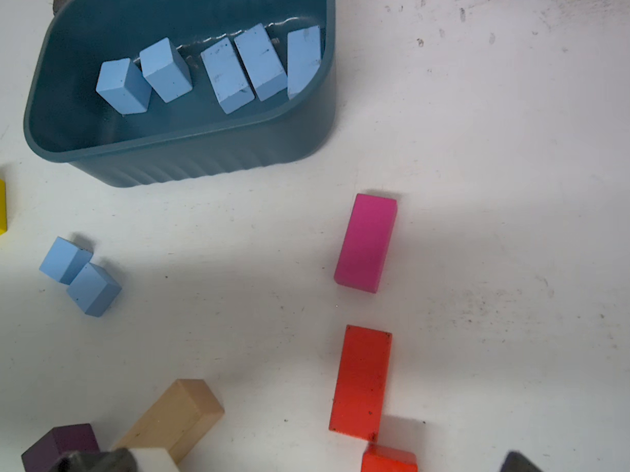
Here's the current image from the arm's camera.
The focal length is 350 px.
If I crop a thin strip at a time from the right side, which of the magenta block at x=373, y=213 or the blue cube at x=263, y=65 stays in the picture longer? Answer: the blue cube
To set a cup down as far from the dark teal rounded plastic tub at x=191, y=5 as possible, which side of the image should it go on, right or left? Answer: right
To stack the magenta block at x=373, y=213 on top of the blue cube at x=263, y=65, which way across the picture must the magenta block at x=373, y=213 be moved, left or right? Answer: left
